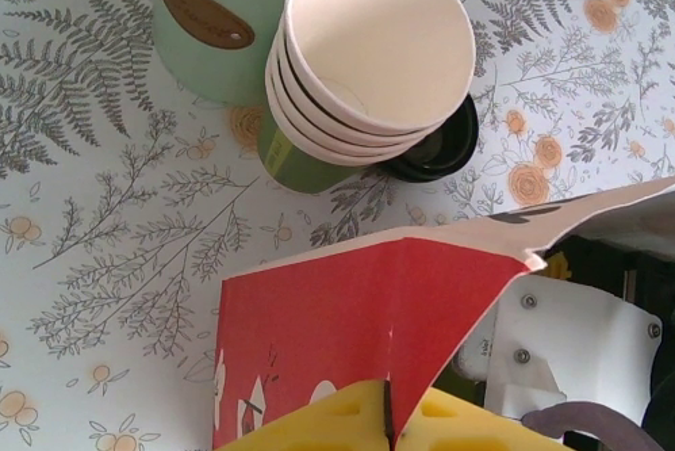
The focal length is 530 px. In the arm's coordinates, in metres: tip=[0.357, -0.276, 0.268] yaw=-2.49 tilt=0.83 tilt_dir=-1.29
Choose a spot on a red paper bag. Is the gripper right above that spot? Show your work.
Red paper bag: pixel (337, 324)
Where the gripper would land: (236, 390)
Offset right in the picture: about -0.004 m
Offset up in the picture: about 0.017 m
Picture right, in the arm's axes = (cos(yaw), sin(yaw)) = (cos(-2.49), sin(-2.49)) = (-0.795, -0.606)
Picture up, in the arm's axes = (-sin(yaw), cos(yaw)) = (0.606, -0.795)
Move = offset right * picture right + offset up * picture up = -0.004 * (-0.795, -0.606) + 0.017 * (0.606, -0.795) = (0.013, -0.011) m
Goal = tip + move = (0.357, -0.276) + (0.013, -0.011) = (0.370, -0.287) m
Distance to move = sqrt(0.013^2 + (-0.011)^2) = 0.017 m
Lined up (within 0.02 m)? 0.017 < 0.02, so yes
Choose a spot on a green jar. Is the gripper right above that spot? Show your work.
Green jar: pixel (207, 12)
Where the gripper would land: (236, 390)
Offset right in the picture: about -0.039 m
Offset up in the picture: about 0.183 m
Picture right, in the arm's axes = (cos(yaw), sin(yaw)) = (cos(-2.49), sin(-2.49)) = (-0.795, -0.606)
Picture up, in the arm's axes = (-sin(yaw), cos(yaw)) = (0.606, -0.795)
Move = offset right * picture right + offset up * picture up = -0.039 * (-0.795, -0.606) + 0.183 * (0.606, -0.795) = (0.142, -0.122) m
Goal = tip + move = (0.357, -0.276) + (0.142, -0.122) = (0.499, -0.398) m
Distance to move = sqrt(0.142^2 + (-0.122)^2) = 0.187 m
Lined up (within 0.02 m)? 0.187 >= 0.02, so no
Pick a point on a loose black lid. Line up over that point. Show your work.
Loose black lid: pixel (447, 149)
Where the gripper would land: (236, 390)
Offset right in the picture: about 0.135 m
Offset up in the picture: about 0.166 m
Picture right, in the arm's axes = (cos(yaw), sin(yaw)) = (cos(-2.49), sin(-2.49)) = (-0.795, -0.606)
Picture up, in the arm's axes = (-sin(yaw), cos(yaw)) = (0.606, -0.795)
Move = offset right * picture right + offset up * picture up = 0.135 * (-0.795, -0.606) + 0.166 * (0.606, -0.795) = (-0.007, -0.214) m
Goal = tip + move = (0.357, -0.276) + (-0.007, -0.214) = (0.350, -0.490) m
Distance to move = sqrt((-0.007)^2 + (-0.214)^2) = 0.214 m
Lined up before moving (within 0.02 m)? 0.214 >= 0.02, so no
